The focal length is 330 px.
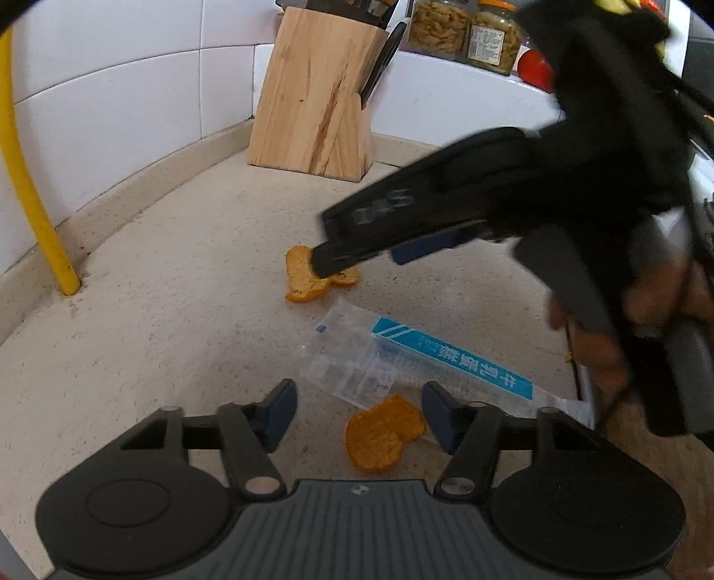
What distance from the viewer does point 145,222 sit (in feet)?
0.905

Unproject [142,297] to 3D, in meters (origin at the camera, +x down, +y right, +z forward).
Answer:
(-0.006, -0.157, 0.208)

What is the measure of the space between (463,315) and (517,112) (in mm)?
308

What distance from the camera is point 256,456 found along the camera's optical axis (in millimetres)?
70

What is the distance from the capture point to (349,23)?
0.246 m

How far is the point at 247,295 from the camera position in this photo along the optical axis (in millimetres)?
223

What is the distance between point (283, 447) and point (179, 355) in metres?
0.086

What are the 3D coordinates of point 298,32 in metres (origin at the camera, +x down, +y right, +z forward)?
(-0.289, -0.062, 0.260)

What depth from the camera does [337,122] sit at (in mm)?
329

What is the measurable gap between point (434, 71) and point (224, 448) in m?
0.450

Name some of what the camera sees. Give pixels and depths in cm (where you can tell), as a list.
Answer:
- desk (156, 321): 19.5 cm
- clear plastic wrapper (401, 362)
- flat orange peel (383, 432): 15.0 cm

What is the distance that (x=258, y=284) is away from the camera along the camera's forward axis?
0.232 m

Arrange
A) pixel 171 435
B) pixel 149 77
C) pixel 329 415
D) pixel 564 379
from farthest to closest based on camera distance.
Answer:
pixel 149 77
pixel 564 379
pixel 329 415
pixel 171 435

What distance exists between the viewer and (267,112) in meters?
0.334

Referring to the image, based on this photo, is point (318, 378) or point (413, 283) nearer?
point (318, 378)

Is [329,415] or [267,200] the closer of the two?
[329,415]

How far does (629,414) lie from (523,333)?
10.2cm

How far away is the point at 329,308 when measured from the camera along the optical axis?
0.732ft
